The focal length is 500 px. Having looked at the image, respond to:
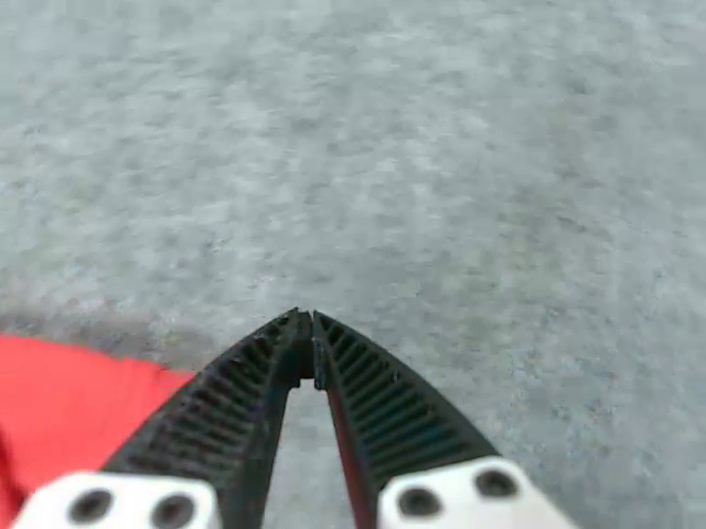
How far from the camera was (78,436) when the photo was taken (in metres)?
0.150

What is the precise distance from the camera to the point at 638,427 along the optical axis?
6.98 inches

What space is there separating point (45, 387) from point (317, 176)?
0.350 ft

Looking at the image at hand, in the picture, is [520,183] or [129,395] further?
[520,183]

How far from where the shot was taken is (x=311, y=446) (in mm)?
165

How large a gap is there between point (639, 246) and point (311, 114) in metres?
0.130

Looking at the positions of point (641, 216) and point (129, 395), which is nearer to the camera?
point (129, 395)

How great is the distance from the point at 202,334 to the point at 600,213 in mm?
149

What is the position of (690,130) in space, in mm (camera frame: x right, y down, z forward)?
(134, -49, 196)

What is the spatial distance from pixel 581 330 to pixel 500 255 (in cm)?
4.0

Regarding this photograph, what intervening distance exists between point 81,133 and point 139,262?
0.158 ft

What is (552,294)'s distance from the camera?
0.180 m

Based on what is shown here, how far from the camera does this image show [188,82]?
17.5cm

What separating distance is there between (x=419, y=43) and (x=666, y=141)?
0.103 metres

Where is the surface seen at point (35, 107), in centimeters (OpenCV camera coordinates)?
(-10.4, -5.0, 16.9)

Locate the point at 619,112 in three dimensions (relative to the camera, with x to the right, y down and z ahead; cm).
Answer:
(10.4, -5.5, 19.2)

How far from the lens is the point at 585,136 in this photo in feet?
0.618

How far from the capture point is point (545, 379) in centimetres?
17.5

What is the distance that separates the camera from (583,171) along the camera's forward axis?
18.7 centimetres

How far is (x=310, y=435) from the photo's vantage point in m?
0.165
